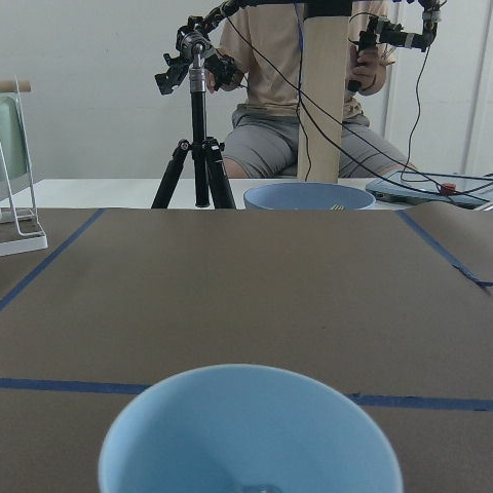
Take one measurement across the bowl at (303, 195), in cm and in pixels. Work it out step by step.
Actual span ≈ 19.8 cm
Edges: (243, 195), (372, 195)
Span in pixels = 372 − 243 = 129 px
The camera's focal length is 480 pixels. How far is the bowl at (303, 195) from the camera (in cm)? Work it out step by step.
Distance = focal length × actual span / span in pixels = 480 × 19.8 / 129 = 73.7 cm
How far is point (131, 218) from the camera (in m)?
0.630
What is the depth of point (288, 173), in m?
1.562
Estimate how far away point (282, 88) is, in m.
1.564
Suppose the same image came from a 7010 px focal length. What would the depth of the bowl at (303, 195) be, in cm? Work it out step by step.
Distance = focal length × actual span / span in pixels = 7010 × 19.8 / 129 = 1076.0 cm
